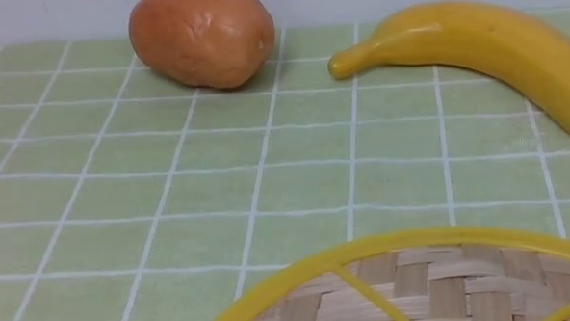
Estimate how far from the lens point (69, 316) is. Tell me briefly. Roughly 36.9 cm.
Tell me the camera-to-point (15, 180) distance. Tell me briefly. Somewhere near 46.1 cm.
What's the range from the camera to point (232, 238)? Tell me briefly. It's roughly 39.9 cm from the lens.
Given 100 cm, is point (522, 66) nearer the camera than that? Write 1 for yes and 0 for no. 1
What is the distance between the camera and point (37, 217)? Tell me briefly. It's roughly 43.2 cm from the lens.
